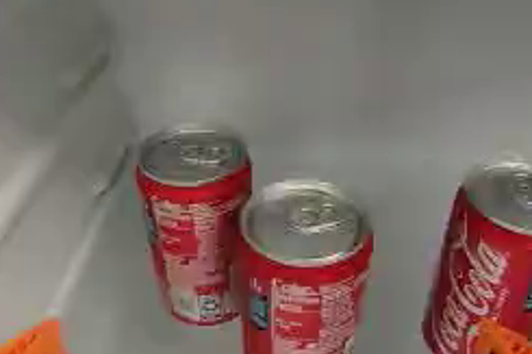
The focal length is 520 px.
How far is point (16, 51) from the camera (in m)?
0.27
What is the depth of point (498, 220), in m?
0.22
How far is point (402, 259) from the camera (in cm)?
37.9
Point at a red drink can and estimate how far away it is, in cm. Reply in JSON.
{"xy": [522, 220], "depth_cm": 21.7}
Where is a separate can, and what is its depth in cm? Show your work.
Location: (305, 237)
Opposite edges: (241, 288), (360, 299)
Apparent size = √((360 − 241)² + (299 − 288)²) = 120 px
True size ≈ 5.0 cm
Distance from the camera = focal length × true size ÷ apparent size = 520 × 5.0 ÷ 120 = 21.7 cm
